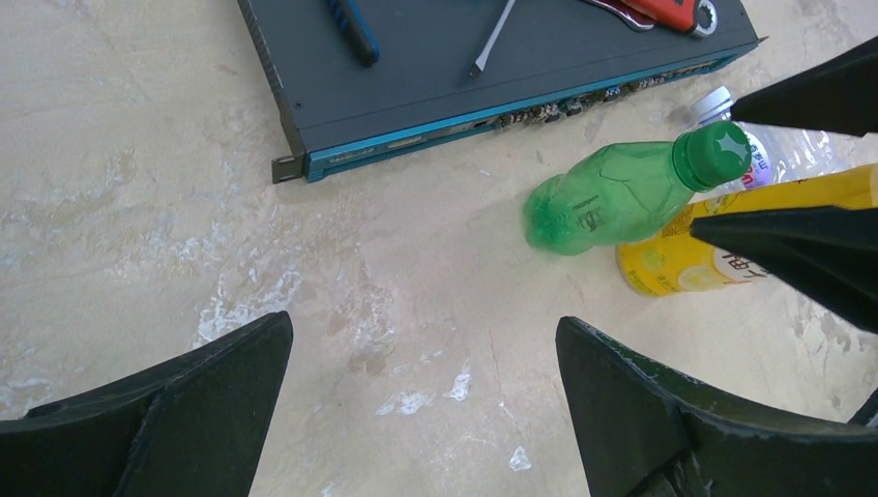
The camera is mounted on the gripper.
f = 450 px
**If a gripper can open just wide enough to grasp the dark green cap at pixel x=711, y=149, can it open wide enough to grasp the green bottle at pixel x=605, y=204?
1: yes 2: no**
2

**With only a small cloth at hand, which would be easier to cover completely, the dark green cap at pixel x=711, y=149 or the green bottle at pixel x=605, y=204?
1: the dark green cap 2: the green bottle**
1

